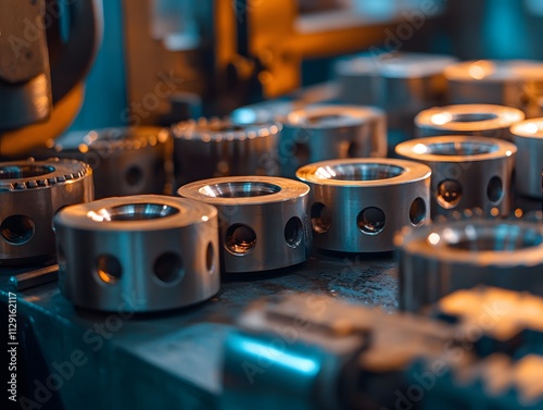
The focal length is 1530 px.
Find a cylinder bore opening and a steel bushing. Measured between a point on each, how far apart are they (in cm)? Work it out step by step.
Cylinder bore opening: pixel (133, 212), depth ≈ 59.7 cm
Steel bushing: pixel (138, 253), depth ≈ 55.7 cm
Difference across the image ≈ 1.6 cm
Depth difference = 59.7 - 55.7 = 4.0 cm
Distance = sqrt(difference across the image^2 + depth difference^2) = sqrt(1.6^2 + 4.0^2) = 4.3 cm
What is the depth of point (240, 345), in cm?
49.1
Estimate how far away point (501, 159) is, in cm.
66.7
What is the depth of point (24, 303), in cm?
60.0
